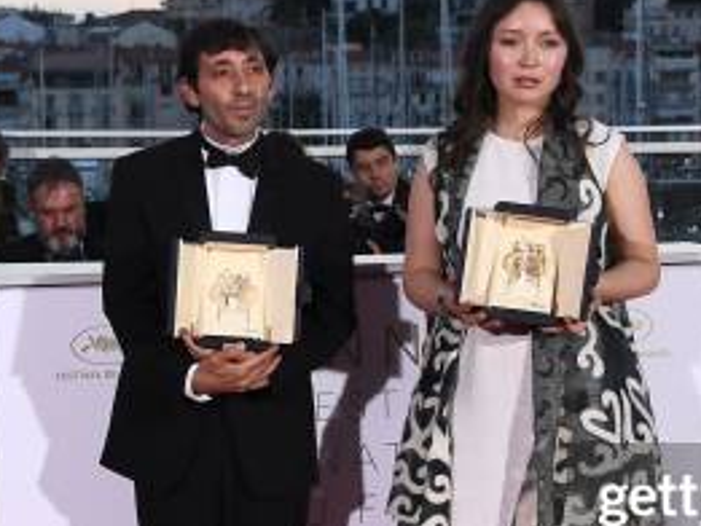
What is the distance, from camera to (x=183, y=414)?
13.6ft

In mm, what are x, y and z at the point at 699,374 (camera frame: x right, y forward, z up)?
(757, 4624, -241)

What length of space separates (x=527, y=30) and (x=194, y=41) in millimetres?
650

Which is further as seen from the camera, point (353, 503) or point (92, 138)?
point (92, 138)

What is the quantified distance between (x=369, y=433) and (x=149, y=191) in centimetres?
77

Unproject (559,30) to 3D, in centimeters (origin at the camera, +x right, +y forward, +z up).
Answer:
(41, 423, 46)

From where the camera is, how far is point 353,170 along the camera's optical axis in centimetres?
872

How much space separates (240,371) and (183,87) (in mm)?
609

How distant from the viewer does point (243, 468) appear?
4155 millimetres

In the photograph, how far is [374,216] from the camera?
845 cm

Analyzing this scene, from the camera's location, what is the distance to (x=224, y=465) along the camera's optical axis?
13.7ft

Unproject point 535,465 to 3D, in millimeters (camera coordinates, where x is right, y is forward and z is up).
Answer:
(365, 4211, -400)

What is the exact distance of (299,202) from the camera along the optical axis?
13.9ft

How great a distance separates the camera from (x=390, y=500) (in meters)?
4.33

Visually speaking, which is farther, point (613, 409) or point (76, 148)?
point (76, 148)

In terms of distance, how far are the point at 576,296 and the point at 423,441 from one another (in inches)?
19.5

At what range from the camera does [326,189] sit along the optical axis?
4.29 m

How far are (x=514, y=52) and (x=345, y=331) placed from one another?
644mm

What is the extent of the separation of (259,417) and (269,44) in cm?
74

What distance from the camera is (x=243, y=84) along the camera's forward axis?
4193 millimetres
